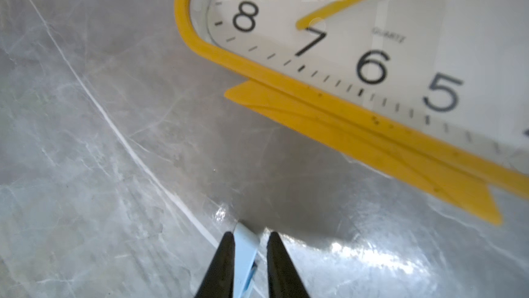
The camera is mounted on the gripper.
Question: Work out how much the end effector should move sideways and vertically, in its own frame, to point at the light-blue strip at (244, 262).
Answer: 0.003 m to the left, 0.028 m down

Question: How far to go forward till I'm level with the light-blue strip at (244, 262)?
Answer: 0.010 m

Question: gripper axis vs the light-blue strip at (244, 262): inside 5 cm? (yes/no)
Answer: yes

